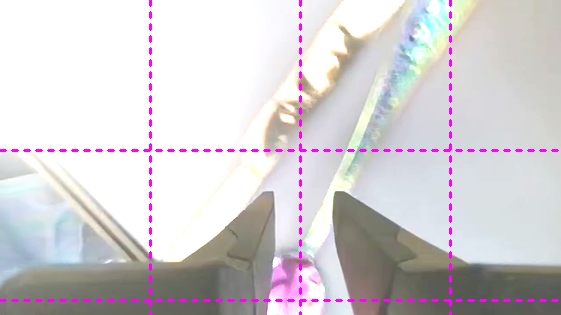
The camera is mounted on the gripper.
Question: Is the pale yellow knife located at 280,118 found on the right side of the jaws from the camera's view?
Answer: no

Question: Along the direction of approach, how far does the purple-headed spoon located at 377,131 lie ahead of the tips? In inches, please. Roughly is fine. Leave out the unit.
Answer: 1

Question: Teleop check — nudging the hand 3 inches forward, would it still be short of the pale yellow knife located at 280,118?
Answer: no

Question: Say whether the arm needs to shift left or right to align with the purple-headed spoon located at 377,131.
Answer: right

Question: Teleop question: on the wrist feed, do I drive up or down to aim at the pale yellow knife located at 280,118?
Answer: up

